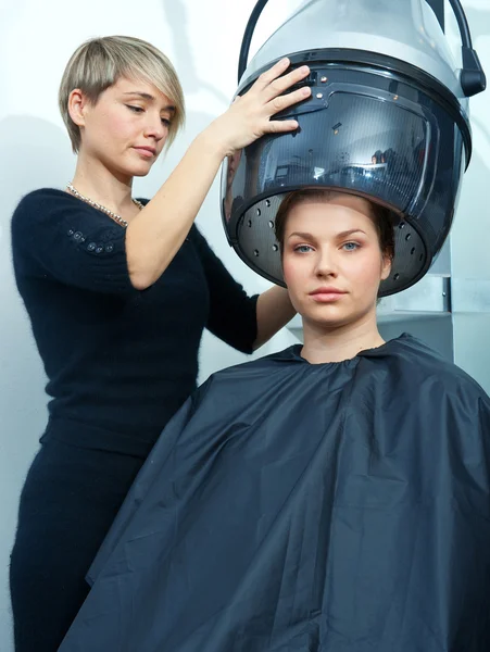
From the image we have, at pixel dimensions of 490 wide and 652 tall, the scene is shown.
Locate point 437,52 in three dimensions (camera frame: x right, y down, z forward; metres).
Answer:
(0.29, -0.42, 1.34)

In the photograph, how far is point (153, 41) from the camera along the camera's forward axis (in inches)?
101

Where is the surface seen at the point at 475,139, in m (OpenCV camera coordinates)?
(0.63, -0.51, 2.38)

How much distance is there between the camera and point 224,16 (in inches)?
108

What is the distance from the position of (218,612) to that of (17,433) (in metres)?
1.24

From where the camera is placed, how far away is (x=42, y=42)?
7.66ft

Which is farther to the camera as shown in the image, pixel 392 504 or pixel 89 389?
pixel 89 389

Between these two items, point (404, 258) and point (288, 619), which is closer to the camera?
point (288, 619)

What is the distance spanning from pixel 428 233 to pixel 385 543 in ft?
1.55

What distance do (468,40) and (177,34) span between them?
55.3 inches

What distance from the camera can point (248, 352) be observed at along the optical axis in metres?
1.88

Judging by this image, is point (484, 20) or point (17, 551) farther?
point (484, 20)

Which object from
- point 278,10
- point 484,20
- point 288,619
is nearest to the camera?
point 288,619

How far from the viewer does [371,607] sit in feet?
3.68

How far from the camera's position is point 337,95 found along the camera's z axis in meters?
1.26

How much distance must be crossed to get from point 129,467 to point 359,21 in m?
0.79

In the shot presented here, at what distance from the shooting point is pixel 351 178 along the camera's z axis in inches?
48.9

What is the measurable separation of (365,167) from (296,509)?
19.3 inches

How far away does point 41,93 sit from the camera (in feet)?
7.68

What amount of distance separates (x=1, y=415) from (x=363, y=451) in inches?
50.1

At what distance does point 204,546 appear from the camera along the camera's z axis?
1.27 metres

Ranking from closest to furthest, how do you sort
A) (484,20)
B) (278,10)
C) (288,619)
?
(288,619), (484,20), (278,10)

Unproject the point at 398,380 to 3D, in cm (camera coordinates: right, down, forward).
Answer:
(24, 8, 135)
